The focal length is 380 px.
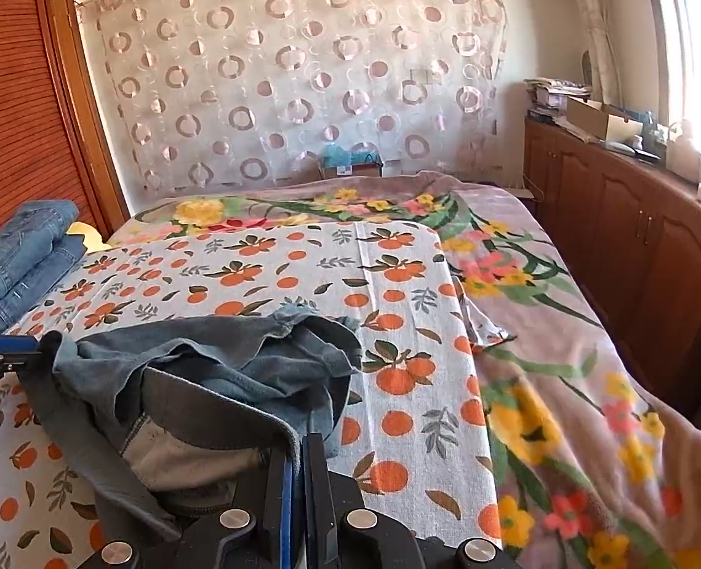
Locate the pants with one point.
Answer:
[200,385]

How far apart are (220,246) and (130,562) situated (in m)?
0.413

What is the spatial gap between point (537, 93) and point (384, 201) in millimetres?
1312

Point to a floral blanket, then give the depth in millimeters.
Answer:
(576, 373), 590 millimeters

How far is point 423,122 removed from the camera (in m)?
1.945

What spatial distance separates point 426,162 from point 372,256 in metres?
1.823

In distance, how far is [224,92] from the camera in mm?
1849

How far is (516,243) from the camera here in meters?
1.010

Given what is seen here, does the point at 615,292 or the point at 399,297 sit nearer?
the point at 399,297

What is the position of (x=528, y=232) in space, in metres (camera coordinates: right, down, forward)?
(0.546, -0.173, 1.070)

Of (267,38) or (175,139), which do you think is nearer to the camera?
(267,38)

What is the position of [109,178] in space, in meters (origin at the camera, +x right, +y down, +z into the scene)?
(-1.423, -0.714, 1.937)

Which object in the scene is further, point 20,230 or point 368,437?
point 20,230

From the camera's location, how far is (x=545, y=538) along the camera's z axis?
359mm

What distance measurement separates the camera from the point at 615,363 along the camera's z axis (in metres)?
0.601

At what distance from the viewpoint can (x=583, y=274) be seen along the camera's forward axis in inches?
57.78

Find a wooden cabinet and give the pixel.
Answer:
[656, 237]

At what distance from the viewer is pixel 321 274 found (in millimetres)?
372

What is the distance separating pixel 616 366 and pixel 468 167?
1660 millimetres

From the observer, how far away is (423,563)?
5.7cm
